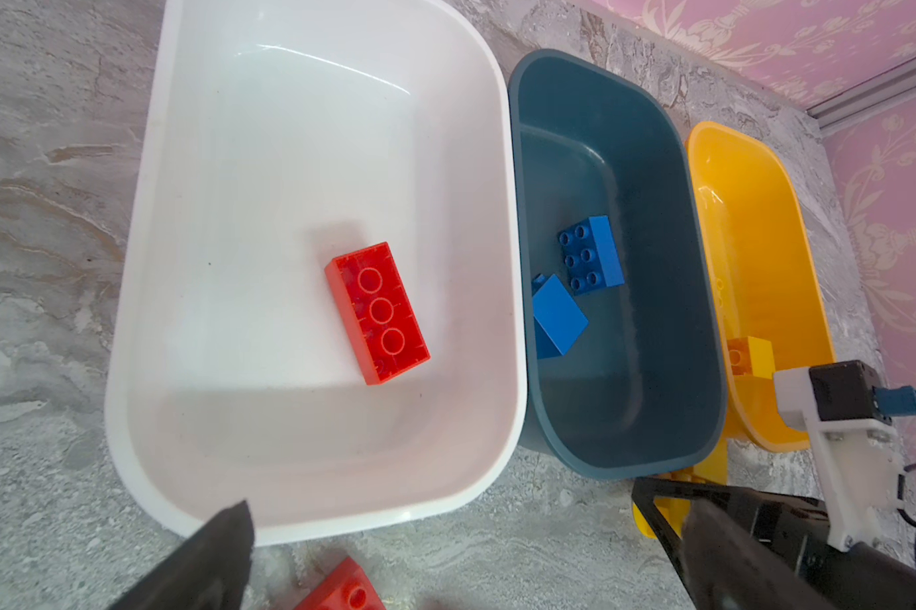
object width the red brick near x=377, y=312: 3.5 centimeters
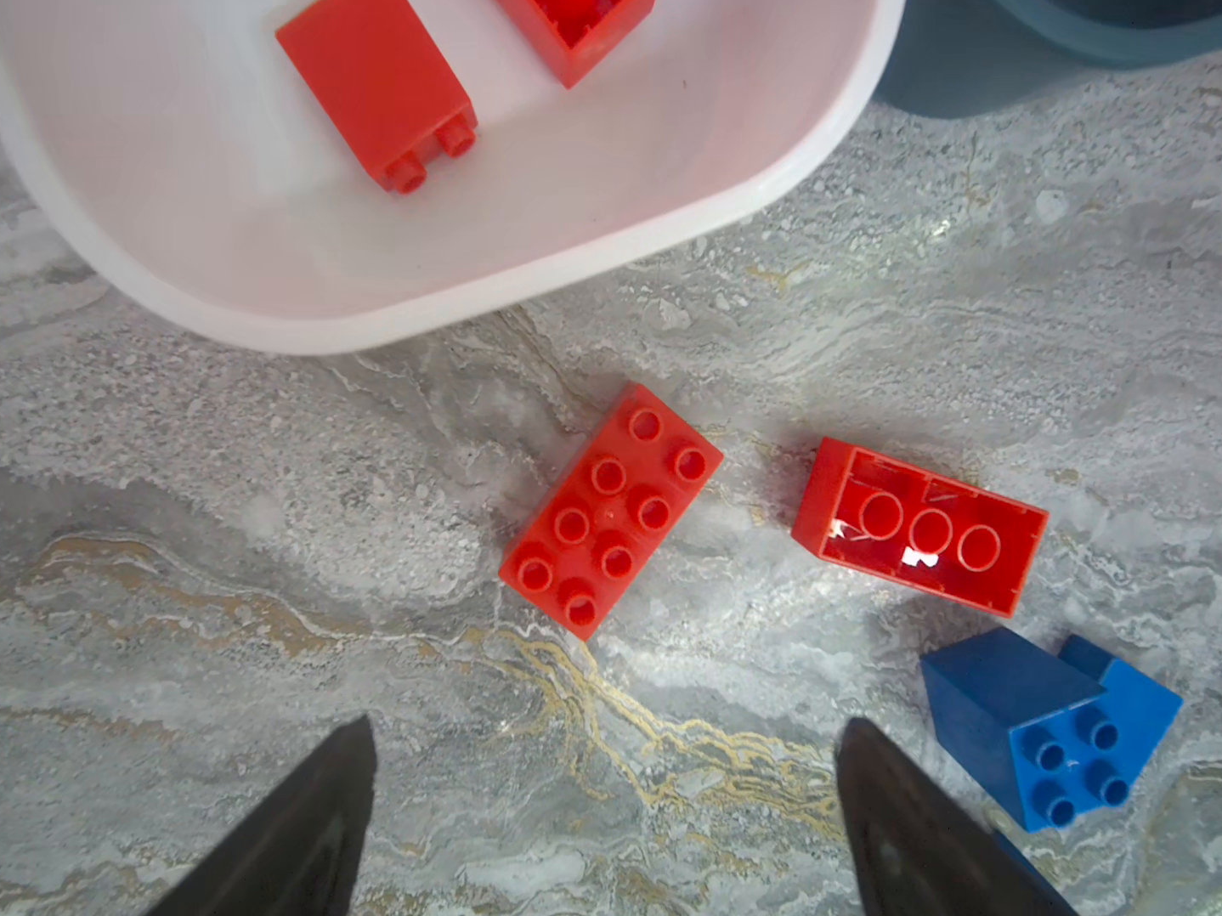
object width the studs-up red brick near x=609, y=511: 3.2 centimeters
